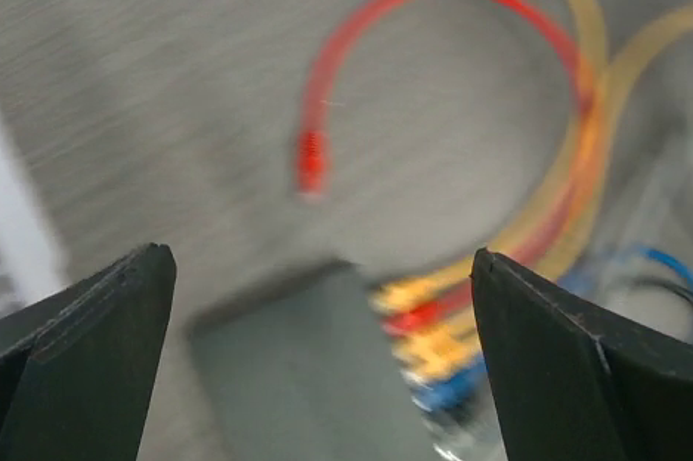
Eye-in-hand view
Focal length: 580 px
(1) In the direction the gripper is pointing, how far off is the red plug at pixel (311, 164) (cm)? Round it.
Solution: 14cm.
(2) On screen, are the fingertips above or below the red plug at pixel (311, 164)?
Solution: Below.
